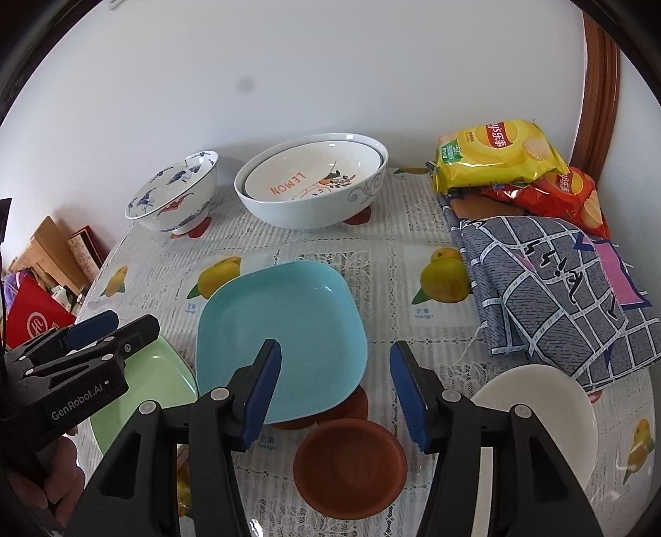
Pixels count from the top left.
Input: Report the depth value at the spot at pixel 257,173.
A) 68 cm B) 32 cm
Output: B)
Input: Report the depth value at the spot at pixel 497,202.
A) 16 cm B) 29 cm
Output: B)
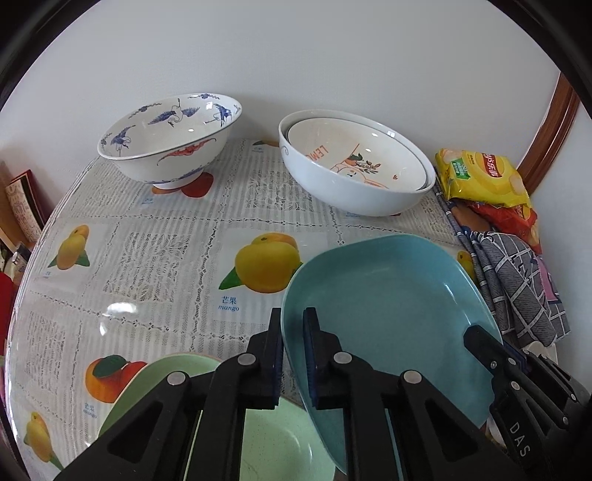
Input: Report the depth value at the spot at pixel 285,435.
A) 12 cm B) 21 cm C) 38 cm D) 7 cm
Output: A)
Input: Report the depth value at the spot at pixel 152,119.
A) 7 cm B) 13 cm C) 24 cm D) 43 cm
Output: C)
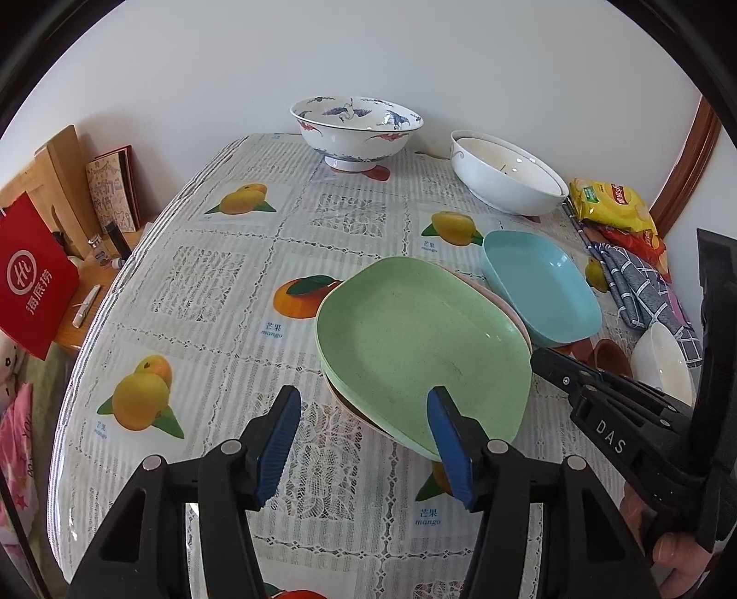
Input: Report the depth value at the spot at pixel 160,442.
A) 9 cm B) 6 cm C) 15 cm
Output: C)
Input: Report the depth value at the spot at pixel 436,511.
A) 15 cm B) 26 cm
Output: A)
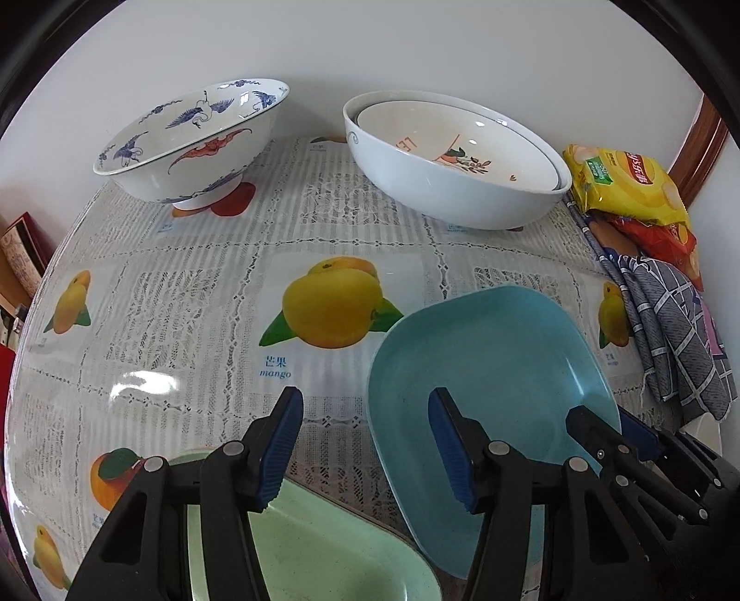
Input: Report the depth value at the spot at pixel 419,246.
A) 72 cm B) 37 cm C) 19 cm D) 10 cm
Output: C)
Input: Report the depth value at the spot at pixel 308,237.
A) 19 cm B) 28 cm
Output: A)
